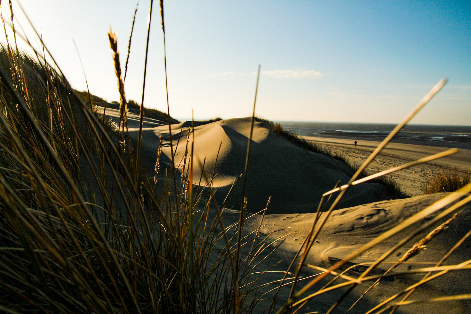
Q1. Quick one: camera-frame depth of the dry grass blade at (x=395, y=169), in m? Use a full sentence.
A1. The distance between the lens and the dry grass blade at (x=395, y=169) is 0.547 m.

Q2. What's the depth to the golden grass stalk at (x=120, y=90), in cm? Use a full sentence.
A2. The z-distance from the camera to the golden grass stalk at (x=120, y=90) is 58.0 cm.

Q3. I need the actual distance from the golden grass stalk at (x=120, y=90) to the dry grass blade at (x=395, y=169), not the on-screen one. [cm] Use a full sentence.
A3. Between the golden grass stalk at (x=120, y=90) and the dry grass blade at (x=395, y=169), the distance is 49.8 cm.

